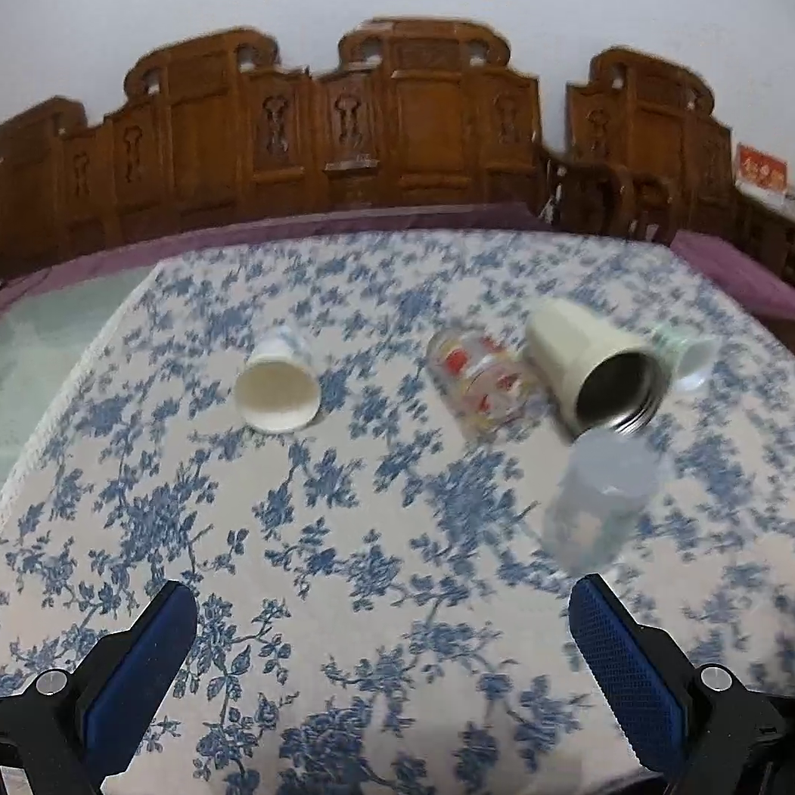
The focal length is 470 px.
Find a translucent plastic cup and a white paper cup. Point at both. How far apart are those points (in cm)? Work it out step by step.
Translucent plastic cup: pixel (613, 474), depth: about 23.2 cm
White paper cup: pixel (277, 392), depth: about 36.6 cm
Difference in the image plane: about 21.9 cm
Depth difference = 36.6 - 23.2 = 13.4 cm
Straight-line distance = sqrt(difference in the image plane^2 + depth difference^2) = sqrt(21.9^2 + 13.4^2) = 25.7 cm
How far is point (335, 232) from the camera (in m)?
1.106
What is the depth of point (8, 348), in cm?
57.7
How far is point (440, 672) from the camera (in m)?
0.236
